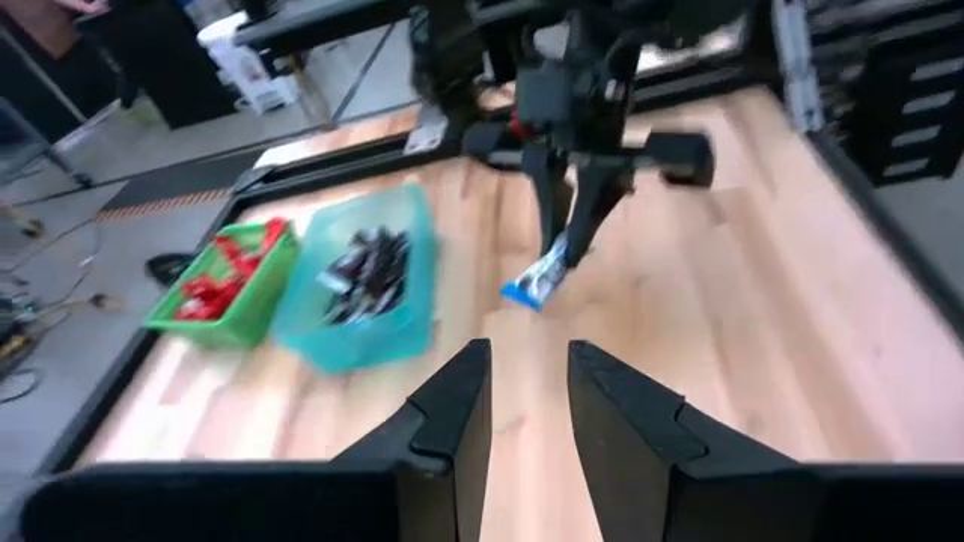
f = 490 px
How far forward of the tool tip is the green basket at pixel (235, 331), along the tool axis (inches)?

That'd be 13.1 inches.

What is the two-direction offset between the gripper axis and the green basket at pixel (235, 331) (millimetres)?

Move 258 millimetres left and 160 millimetres down.

